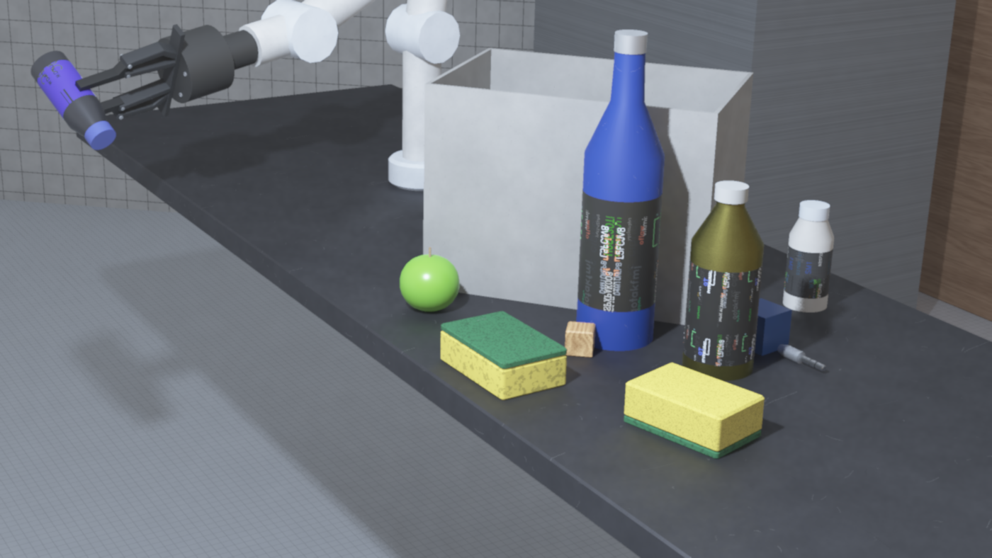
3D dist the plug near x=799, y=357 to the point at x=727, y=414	0.22 m
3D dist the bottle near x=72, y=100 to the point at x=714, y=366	0.74 m
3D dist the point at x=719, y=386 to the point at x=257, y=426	1.70 m
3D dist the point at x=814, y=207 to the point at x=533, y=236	0.29 m
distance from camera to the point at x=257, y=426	2.87 m
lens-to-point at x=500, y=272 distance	1.58 m
